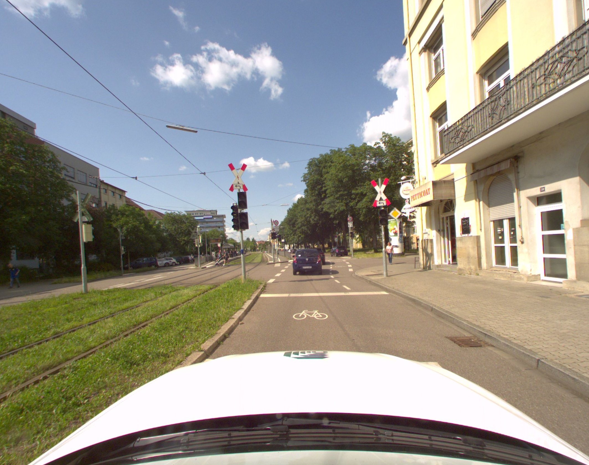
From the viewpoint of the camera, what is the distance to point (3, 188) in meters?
20.3

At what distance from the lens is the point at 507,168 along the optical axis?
27.5 feet

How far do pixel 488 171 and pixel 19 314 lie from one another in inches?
589

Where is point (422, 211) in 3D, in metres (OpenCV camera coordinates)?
(6.62, -1.06, 13.76)

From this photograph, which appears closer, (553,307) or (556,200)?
(553,307)

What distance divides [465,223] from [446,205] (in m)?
3.11

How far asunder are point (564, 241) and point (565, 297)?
180 centimetres

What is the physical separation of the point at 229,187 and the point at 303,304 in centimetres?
686

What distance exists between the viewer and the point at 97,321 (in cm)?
617

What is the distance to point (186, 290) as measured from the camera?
1032 centimetres

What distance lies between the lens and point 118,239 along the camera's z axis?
29489 millimetres

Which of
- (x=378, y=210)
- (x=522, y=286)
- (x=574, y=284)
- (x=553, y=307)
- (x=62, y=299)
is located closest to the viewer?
(x=553, y=307)

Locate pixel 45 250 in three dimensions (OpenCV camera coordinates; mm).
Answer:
(-23398, 1773, 25979)

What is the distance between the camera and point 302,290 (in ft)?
31.2

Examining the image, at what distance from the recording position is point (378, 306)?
6.60m

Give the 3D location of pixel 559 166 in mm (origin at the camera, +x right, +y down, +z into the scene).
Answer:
(6745, -1633, 6771)

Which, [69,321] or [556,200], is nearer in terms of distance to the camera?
[69,321]

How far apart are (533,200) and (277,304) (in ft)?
26.2

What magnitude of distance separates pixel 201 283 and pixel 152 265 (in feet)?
93.6

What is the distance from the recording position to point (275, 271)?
18.0m

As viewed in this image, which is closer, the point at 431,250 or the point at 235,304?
the point at 235,304

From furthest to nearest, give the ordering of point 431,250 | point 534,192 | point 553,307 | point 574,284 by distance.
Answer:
point 431,250
point 534,192
point 574,284
point 553,307

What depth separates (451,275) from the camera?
32.9 ft
